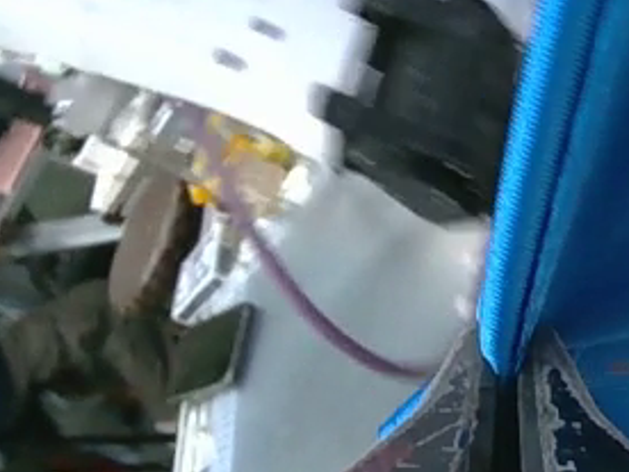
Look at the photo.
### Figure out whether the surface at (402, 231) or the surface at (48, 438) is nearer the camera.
the surface at (402, 231)

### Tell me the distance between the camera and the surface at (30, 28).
around 41.6 cm

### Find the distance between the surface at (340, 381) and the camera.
around 68.3 cm

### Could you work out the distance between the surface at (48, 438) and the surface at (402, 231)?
around 249.5 cm

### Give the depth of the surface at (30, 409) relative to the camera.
around 296.5 cm

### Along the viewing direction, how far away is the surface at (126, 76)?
around 42.8 cm

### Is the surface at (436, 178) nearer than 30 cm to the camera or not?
no

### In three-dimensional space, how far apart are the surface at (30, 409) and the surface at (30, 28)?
around 268.8 cm

